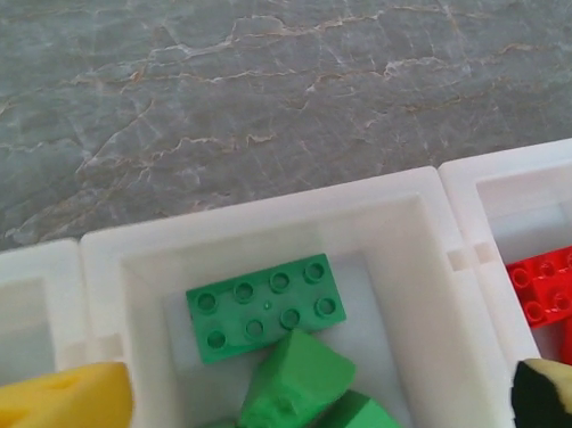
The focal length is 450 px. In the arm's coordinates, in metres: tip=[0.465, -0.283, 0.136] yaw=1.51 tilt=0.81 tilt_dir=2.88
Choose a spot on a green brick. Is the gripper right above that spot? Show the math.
Green brick: pixel (242, 314)
Spot straight below the gripper: (274, 381)
Error right in the image ≈ -0.013 m
Error up in the image ≈ 0.026 m
Image right, in the arm's axes = (cos(yaw), sin(yaw)) = (cos(1.51), sin(1.51)) = (0.061, 0.998)
Image up, in the arm's axes = (-sin(yaw), cos(yaw)) = (-0.998, 0.061)
Move = error right × image right + error up × image up = -0.013 × (0.061, 0.998) + 0.026 × (-0.998, 0.061) = (-0.027, -0.011) m
Target = tip + move = (0.465, -0.283) + (-0.027, -0.011) = (0.438, -0.294) m
Distance to move = √((-0.027)² + (-0.011)²) = 0.029 m
Lined up (within 0.02 m)? 0.029 ≥ 0.02, so no
